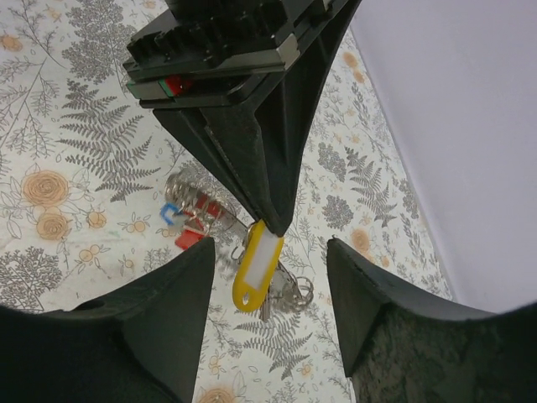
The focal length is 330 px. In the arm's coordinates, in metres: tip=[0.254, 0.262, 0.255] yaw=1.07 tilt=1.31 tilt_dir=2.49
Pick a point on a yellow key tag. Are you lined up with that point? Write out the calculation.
Yellow key tag: at (263, 248)
Where the gripper would land if it went straight down: (261, 250)
Offset right in the picture ≈ 0.002 m
Offset up in the picture ≈ 0.002 m
Picture right, in the arm's axes = (cos(yaw), sin(yaw)) = (cos(1.07), sin(1.07)) = (0.480, 0.877)
Picture up, in the arm's axes = (-sin(yaw), cos(yaw)) = (-0.877, 0.480)
Move = offset right · picture right + offset up · picture up = 0.002 · (0.480, 0.877) + 0.002 · (-0.877, 0.480) = (-0.001, 0.003) m
Goal = tip + move = (0.254, 0.262) + (-0.001, 0.003) = (0.253, 0.265) m
Length of the move = √((-0.001)² + 0.003²) = 0.003 m
Lined up (within 0.02 m)? 0.003 < 0.02, so yes
